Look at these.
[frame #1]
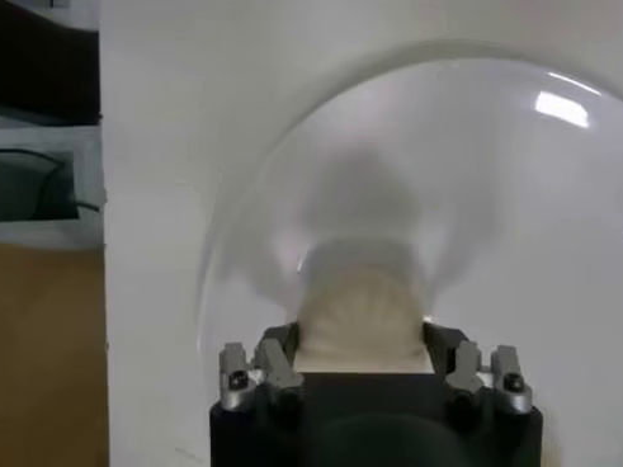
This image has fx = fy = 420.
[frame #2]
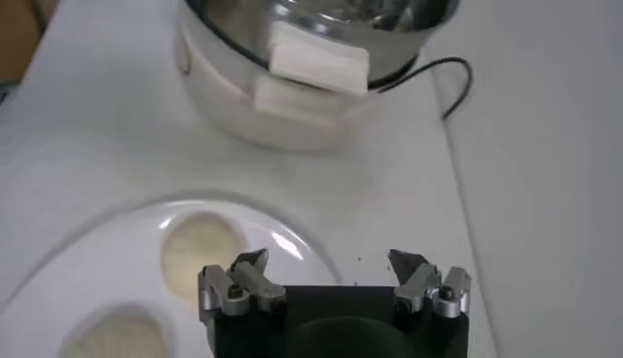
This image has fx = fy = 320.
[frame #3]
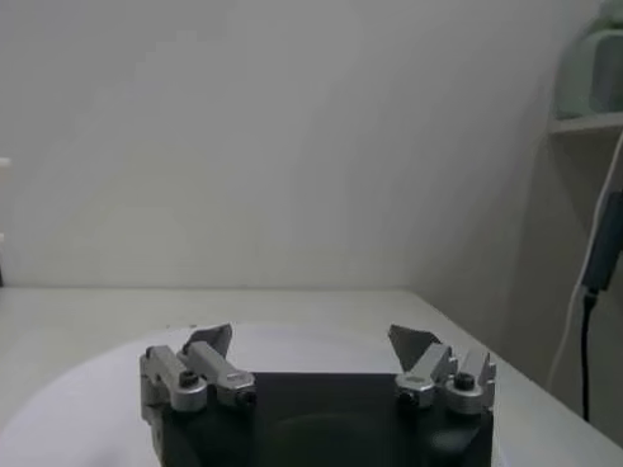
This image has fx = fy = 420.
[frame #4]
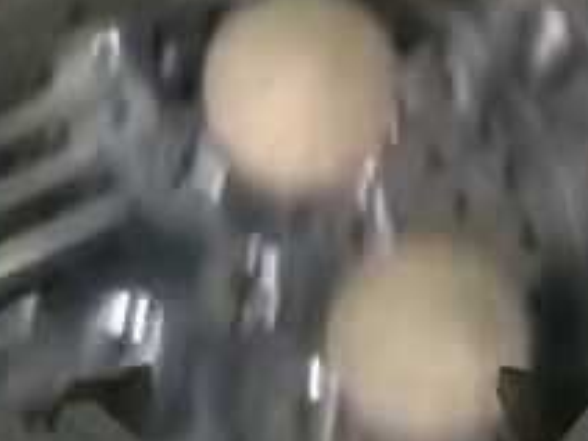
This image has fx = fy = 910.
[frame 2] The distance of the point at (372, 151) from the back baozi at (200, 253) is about 268 mm.
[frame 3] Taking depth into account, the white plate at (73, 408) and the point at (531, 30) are 756 mm apart.
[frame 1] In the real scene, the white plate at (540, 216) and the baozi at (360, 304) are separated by 123 mm, point to point.
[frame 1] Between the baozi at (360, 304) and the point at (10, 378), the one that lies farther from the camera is the point at (10, 378).
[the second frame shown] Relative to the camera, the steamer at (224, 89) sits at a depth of 379 mm.
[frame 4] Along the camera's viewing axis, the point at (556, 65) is 329 mm out.
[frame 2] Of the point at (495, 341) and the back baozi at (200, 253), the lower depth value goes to the back baozi at (200, 253).
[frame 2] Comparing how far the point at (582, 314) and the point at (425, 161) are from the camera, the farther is the point at (425, 161).
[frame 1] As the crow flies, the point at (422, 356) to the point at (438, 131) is 127 mm.
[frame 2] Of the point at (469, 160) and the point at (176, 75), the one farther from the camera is the point at (469, 160).
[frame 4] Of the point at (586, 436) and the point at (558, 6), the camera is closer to the point at (586, 436).
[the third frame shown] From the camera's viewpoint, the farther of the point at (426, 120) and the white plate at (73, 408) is the point at (426, 120).
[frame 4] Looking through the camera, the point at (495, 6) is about 336 mm away.
